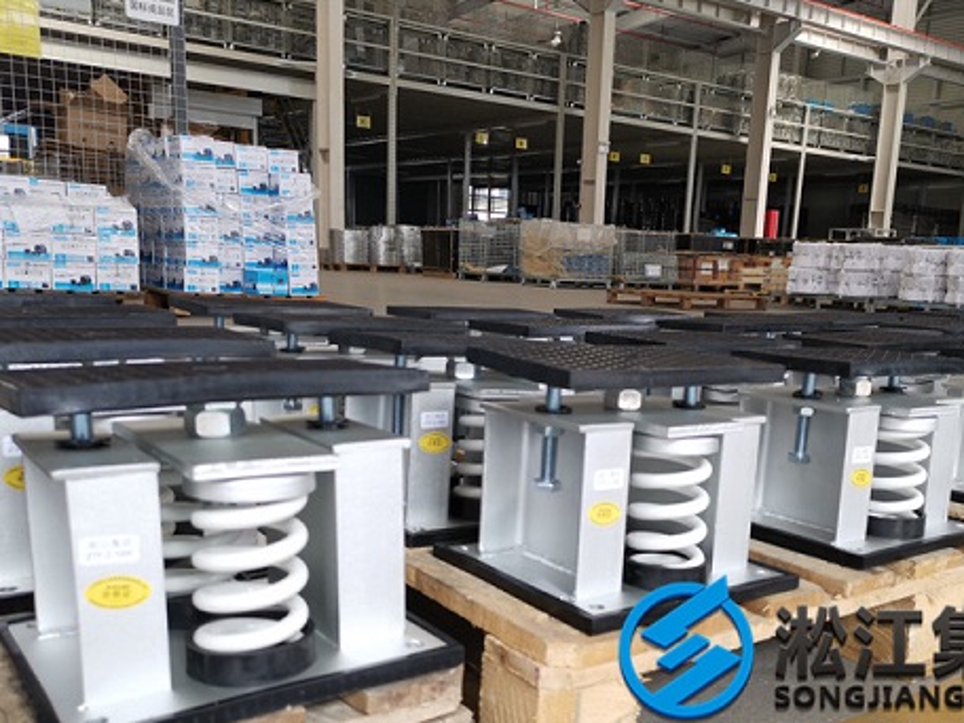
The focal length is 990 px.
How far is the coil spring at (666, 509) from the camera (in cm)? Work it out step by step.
Endpoints: (676, 438), (663, 583)
Physical size ≈ 13.6 cm
Apparent size = √((676 - 663)² + (583 - 438)²) = 146 px
Depth = focal length · physical size / apparent size = 990 · 13.6 / 146 = 92.2 cm
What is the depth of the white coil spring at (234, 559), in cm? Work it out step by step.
Endpoints: (242, 477), (242, 654)
Physical size ≈ 12.2 cm
Apparent size = 654 - 477 = 177 px
Depth = focal length · physical size / apparent size = 990 · 12.2 / 177 = 68.2 cm
